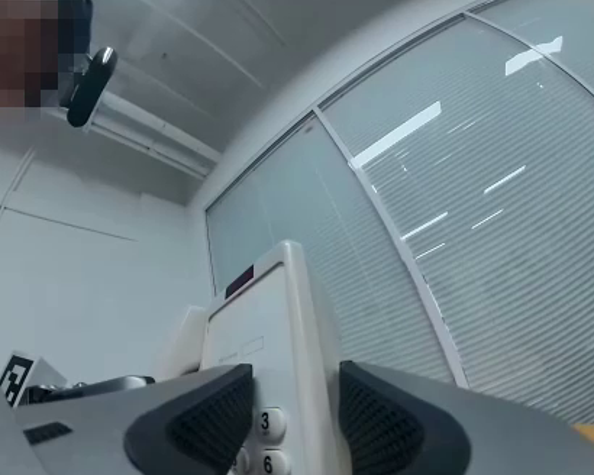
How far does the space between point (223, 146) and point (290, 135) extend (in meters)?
0.745

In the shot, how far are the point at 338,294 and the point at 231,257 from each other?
0.751m

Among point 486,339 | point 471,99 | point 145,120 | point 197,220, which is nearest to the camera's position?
point 486,339

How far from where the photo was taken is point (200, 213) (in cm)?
166.1

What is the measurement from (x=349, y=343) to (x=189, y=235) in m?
1.498

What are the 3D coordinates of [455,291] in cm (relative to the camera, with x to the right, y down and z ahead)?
(51.9, 16.8, 61.3)

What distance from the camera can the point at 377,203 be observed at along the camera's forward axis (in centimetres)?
85.6

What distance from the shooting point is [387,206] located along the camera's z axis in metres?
0.833

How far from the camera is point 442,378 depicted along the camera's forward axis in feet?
1.825

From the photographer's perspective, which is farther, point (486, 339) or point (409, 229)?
point (409, 229)

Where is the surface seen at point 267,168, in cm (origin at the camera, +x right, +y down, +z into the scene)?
(-18.3, -43.1, 133.7)

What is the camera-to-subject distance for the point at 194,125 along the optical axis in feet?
6.769

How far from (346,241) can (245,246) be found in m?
0.628

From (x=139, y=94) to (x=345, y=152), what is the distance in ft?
6.788

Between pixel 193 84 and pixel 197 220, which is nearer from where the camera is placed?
pixel 197 220

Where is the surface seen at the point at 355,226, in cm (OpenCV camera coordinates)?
(24.3, -4.7, 89.6)

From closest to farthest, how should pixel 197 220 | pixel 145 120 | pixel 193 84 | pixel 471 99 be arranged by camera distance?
pixel 471 99 < pixel 145 120 < pixel 197 220 < pixel 193 84

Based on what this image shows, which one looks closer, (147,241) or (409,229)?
(409,229)

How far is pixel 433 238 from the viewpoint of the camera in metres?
0.700

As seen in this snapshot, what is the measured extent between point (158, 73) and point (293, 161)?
5.907ft

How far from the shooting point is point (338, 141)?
3.477ft

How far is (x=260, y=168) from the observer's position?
138.5 cm

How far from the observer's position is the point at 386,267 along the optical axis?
2.561 ft
